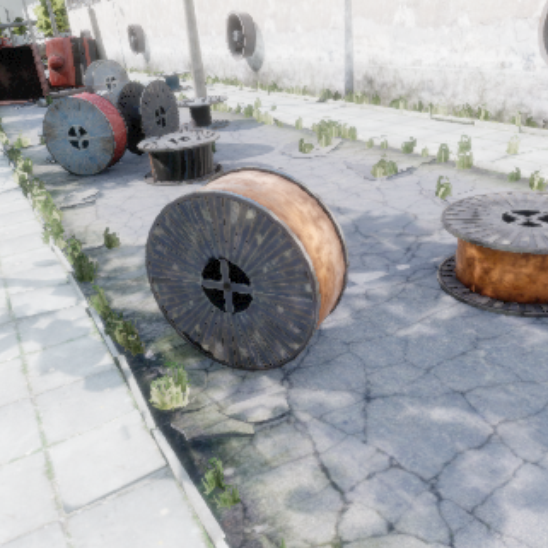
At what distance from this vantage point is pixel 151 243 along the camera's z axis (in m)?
5.95

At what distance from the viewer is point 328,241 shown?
5666 mm

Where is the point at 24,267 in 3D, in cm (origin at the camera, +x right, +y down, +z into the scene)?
(-447, -10, 951)

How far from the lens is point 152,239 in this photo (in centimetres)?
592

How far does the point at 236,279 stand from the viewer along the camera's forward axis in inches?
253

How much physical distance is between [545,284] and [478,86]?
1157cm

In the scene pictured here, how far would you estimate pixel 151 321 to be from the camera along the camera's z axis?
24.2 ft

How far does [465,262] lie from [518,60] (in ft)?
34.3

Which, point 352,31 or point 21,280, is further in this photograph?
point 352,31

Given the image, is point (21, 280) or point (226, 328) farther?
point (21, 280)

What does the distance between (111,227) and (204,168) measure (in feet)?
11.7

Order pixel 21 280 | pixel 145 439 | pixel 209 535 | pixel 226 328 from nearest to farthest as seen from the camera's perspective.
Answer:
pixel 209 535 → pixel 145 439 → pixel 226 328 → pixel 21 280

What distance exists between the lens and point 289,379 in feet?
19.5

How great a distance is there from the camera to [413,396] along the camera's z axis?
5.55 m

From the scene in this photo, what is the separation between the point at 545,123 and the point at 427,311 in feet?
34.4

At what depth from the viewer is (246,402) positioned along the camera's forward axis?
563cm

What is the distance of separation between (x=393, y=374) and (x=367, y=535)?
6.89 ft

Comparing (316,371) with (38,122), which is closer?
(316,371)

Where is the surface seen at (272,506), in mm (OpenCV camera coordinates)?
(-23, 1926, 4392)

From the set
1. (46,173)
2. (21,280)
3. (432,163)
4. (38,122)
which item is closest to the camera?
(21,280)

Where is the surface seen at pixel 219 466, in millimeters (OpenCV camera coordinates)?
(-485, 1690, 4629)

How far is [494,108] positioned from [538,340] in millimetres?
11867

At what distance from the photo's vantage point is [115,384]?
6.09 meters
